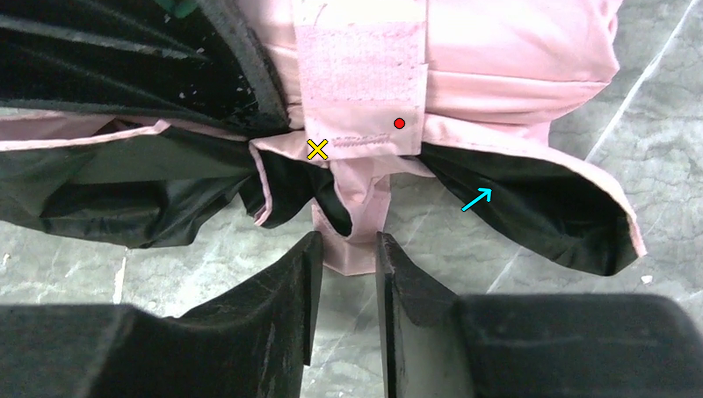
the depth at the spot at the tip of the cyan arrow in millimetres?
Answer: approximately 112 millimetres
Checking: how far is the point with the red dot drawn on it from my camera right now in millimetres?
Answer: approximately 96 millimetres
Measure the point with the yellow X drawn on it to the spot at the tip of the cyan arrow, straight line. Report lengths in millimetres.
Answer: approximately 52 millimetres
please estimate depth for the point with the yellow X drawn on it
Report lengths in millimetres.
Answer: approximately 100 millimetres
